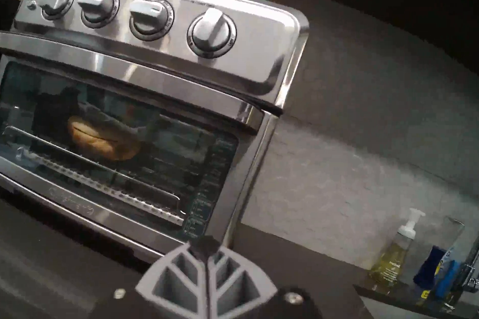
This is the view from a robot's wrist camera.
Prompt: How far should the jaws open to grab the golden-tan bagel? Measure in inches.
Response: approximately 1.4 in

